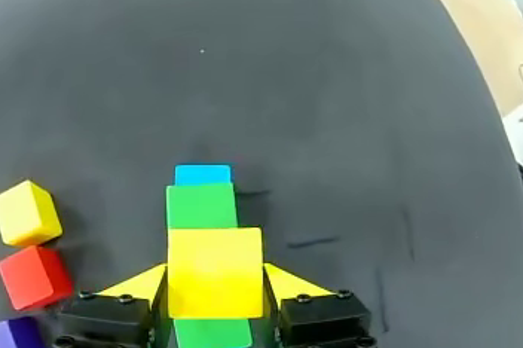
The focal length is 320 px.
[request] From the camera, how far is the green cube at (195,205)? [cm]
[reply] Maybe 13.3 cm.
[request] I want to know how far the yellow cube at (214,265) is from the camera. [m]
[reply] Roughly 0.095 m.
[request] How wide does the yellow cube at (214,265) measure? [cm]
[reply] Around 3.0 cm, I'd say.
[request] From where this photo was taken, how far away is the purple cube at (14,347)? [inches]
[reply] The depth is 4.7 in.
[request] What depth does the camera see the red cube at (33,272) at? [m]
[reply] Looks like 0.139 m.
